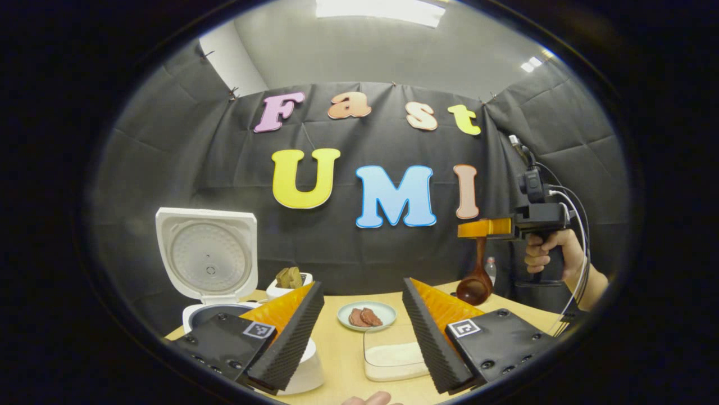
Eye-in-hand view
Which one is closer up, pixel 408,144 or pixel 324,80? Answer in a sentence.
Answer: Between pixel 324,80 and pixel 408,144, the nearer to the camera turns out to be pixel 408,144.
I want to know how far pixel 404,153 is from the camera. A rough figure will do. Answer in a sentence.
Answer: In this image, the depth of pixel 404,153 is roughly 0.87 m.
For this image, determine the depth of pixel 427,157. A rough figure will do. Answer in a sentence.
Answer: The z-distance from the camera to pixel 427,157 is 0.87 m.
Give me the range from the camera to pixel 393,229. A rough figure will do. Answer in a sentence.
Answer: In camera coordinates, pixel 393,229 has a depth of 0.83 m.
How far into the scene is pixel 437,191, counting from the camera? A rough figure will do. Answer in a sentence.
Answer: The depth of pixel 437,191 is 0.85 m.
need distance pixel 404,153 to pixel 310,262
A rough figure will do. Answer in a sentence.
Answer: The 3D distance between pixel 404,153 and pixel 310,262 comes to 0.78 m.
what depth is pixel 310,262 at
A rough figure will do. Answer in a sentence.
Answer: The z-distance from the camera to pixel 310,262 is 0.80 m.
